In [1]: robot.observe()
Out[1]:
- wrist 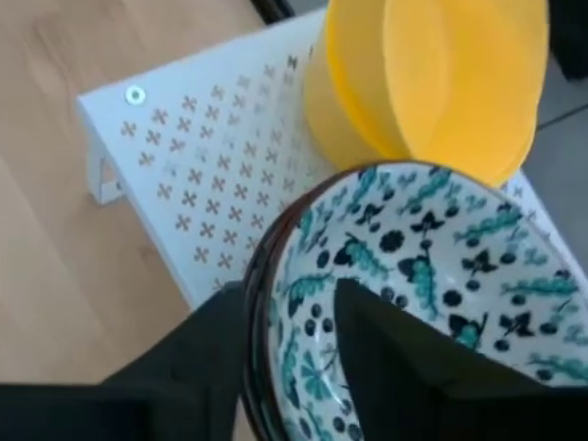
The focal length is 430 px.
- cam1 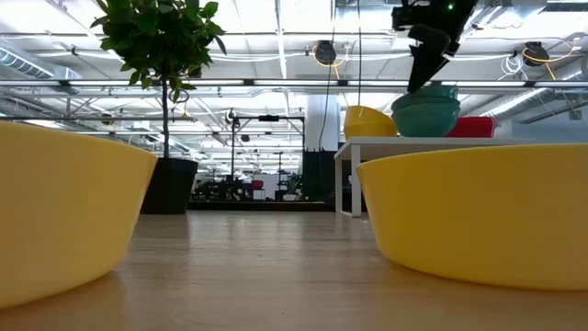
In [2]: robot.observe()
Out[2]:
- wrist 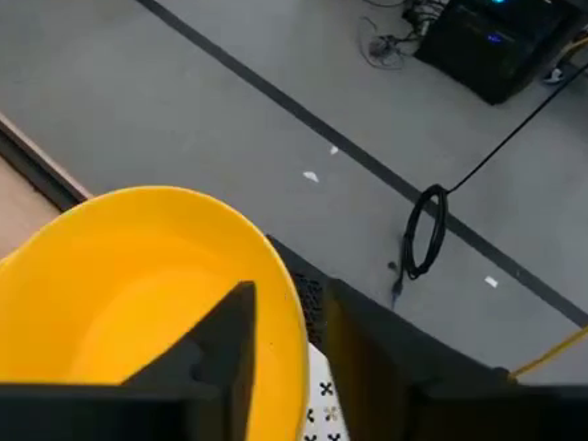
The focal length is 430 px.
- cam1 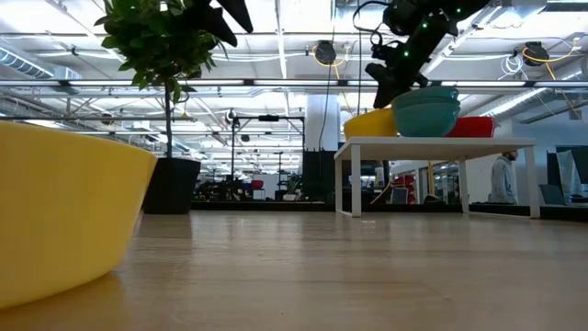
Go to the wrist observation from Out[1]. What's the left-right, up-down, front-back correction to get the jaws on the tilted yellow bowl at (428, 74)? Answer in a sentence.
I'd say 8.9 cm right, 4.9 cm up and 14.8 cm forward.
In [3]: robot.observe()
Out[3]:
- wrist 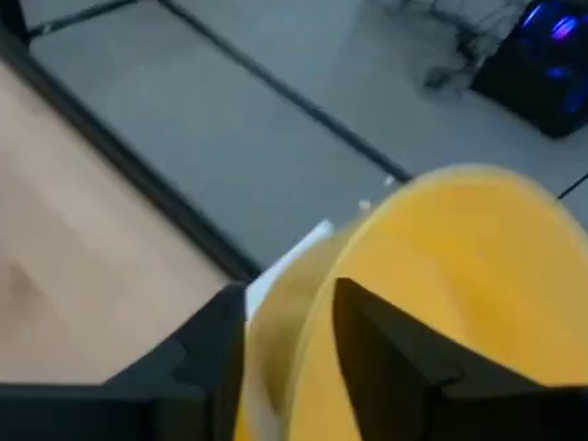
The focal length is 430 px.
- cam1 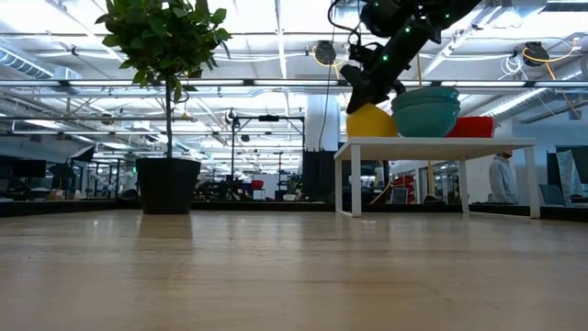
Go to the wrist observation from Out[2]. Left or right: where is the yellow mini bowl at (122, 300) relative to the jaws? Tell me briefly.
Left, I think.
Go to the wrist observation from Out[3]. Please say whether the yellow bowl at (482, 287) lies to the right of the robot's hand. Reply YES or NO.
YES
